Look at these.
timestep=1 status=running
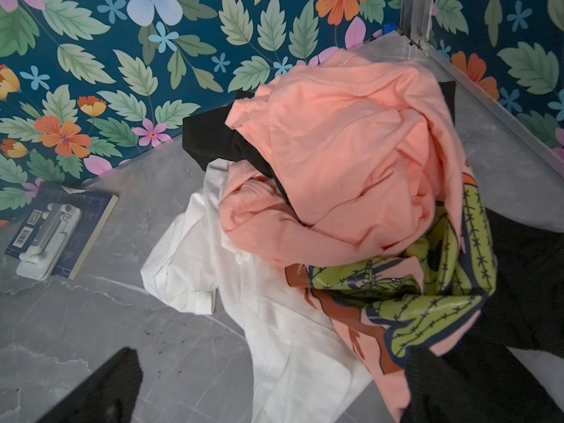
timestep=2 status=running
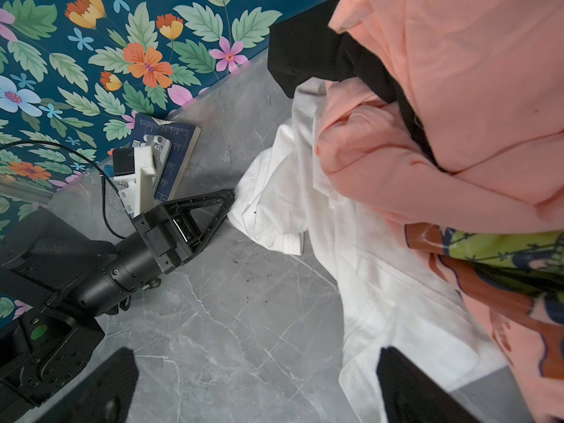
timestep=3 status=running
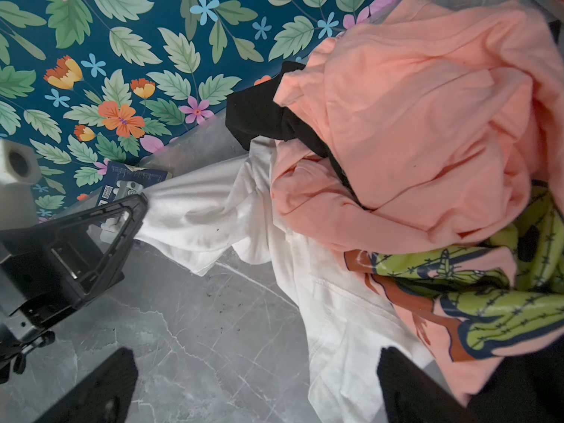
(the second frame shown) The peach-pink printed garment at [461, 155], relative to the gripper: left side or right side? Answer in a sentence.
Pretty sure it's right.
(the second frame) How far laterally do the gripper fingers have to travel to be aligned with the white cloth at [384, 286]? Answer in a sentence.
I'd say 99 mm to the right.
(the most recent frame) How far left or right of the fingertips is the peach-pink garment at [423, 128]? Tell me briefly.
About 118 mm to the right.
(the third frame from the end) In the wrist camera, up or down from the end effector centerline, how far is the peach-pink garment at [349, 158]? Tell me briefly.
Looks like 21 mm up.
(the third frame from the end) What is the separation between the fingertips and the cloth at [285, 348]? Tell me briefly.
159 mm in a straight line.
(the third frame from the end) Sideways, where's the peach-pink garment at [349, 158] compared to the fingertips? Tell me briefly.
63 mm to the right or so.
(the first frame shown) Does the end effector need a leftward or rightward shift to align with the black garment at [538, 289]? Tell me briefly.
Right, that's it.
